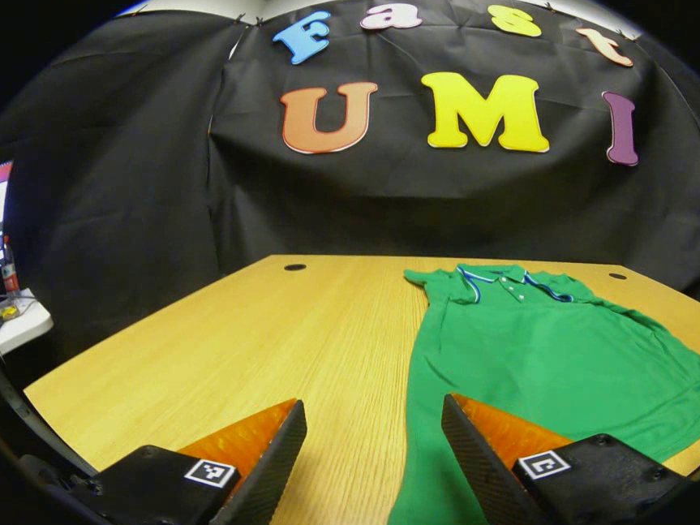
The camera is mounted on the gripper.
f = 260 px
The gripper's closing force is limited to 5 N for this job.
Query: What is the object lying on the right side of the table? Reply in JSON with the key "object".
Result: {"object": "polo shirt"}
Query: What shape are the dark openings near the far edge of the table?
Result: They look like ovals from this angle.
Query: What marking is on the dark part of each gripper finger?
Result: Each one has a small black and white square marker on it.
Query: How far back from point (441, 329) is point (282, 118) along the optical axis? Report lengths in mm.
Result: 383 millimetres
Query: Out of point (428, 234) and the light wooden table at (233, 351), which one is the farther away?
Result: point (428, 234)
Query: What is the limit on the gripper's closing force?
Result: 5 N
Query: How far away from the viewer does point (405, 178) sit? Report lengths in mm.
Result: 656 millimetres
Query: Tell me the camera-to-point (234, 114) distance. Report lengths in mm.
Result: 676 millimetres
